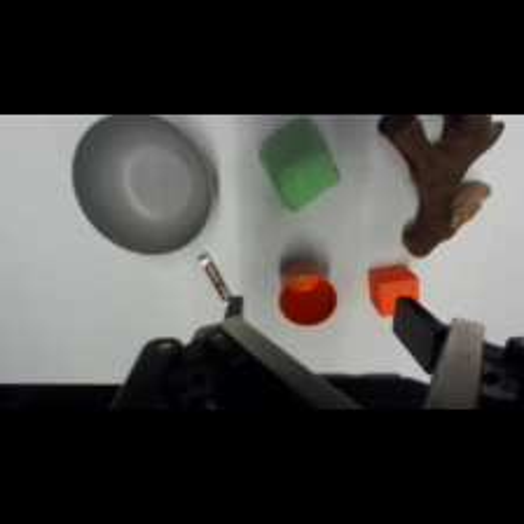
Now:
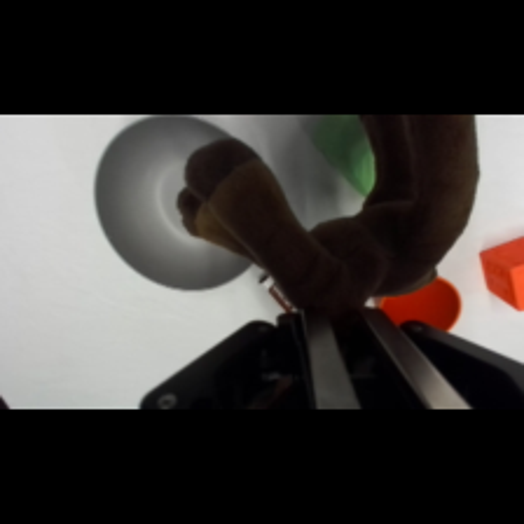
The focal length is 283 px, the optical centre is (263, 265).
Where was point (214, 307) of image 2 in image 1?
[158, 274]
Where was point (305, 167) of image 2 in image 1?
[249, 177]
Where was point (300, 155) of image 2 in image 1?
[247, 168]
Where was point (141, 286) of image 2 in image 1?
[99, 245]
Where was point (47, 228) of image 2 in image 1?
[23, 178]
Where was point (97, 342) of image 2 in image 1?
[49, 286]
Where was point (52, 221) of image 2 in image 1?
[28, 173]
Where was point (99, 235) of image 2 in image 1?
[69, 194]
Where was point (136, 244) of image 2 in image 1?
[101, 209]
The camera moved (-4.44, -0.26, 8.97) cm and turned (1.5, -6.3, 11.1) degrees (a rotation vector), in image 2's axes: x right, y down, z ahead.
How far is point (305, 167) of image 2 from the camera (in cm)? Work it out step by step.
Same point in image 1: (249, 177)
Lens distortion: small
Corrected for the turn = (249, 177) rotated by (-1.5, 6.3, -11.1) degrees = (264, 187)
Disparity in x = 264 - 305 = -41 px
Pixels from centre = 264 - 263 = 1 px
Depth = (focal length * move right - pixels from centre * move ahead) / disparity = (283 * (-4.44) - 1 * 8.97) / (-41) = (-1256.52 - 8.97) / (-41) = -1265.49 / (-41) = 30.9 cm
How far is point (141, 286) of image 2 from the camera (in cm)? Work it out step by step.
Same point in image 1: (99, 245)
Lens distortion: small
Corrected for the turn = (99, 245) rotated by (-1.5, 6.3, -11.1) degrees = (138, 281)
Disparity in y = 281 - 286 = -5 px, too small to triangulate
Depth by eye ~ 37.9 cm
